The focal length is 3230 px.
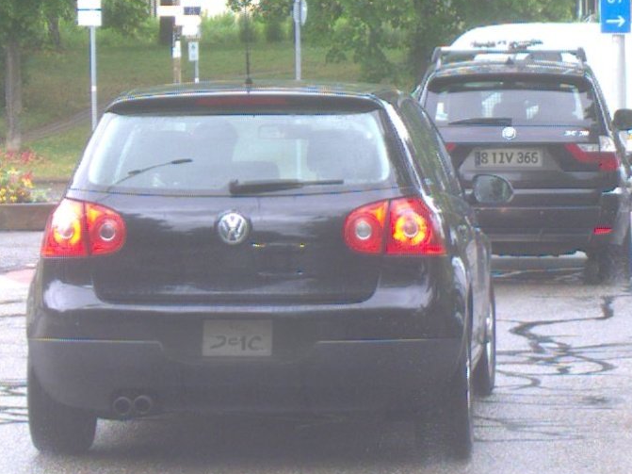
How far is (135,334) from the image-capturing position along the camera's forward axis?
1198 cm

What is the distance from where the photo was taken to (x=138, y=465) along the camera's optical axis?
486 inches

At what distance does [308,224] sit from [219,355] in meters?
0.58

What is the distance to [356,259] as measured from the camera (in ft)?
39.0

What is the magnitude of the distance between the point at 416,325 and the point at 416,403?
0.93 feet

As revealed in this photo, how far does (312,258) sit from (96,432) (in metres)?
1.15

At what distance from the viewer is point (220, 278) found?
466 inches

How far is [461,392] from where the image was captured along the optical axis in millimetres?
11942

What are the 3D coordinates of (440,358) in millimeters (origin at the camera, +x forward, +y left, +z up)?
(11844, -451, -441)

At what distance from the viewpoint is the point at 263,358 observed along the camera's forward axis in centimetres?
1181

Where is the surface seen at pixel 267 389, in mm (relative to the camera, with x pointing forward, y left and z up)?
(11770, 176, -550)

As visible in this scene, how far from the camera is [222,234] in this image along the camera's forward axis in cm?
1195

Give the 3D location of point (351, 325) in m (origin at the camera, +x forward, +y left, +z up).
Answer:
(11.74, -0.13, -0.32)

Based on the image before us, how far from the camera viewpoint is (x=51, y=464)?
12.3m

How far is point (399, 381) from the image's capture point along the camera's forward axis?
1185 cm
